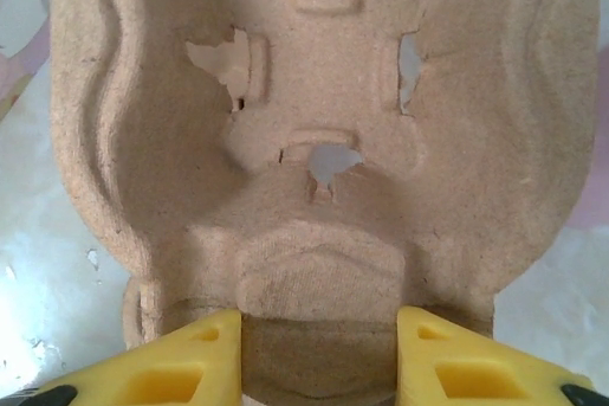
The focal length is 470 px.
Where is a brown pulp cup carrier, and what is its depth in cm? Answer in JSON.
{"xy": [234, 8], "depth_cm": 12.5}
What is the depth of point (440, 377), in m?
0.07
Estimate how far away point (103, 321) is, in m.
0.26
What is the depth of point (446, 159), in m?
0.11
